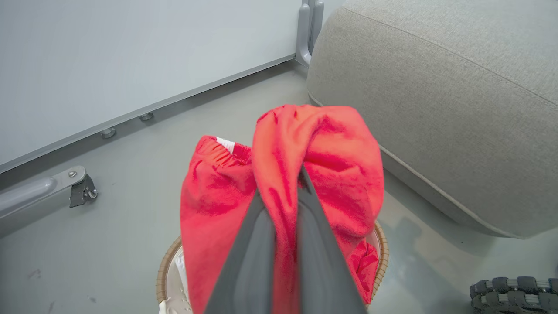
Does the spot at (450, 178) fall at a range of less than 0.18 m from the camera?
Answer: no
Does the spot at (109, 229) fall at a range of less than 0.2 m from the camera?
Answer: no
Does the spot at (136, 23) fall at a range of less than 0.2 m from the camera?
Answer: no
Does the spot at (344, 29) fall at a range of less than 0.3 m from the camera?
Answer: no
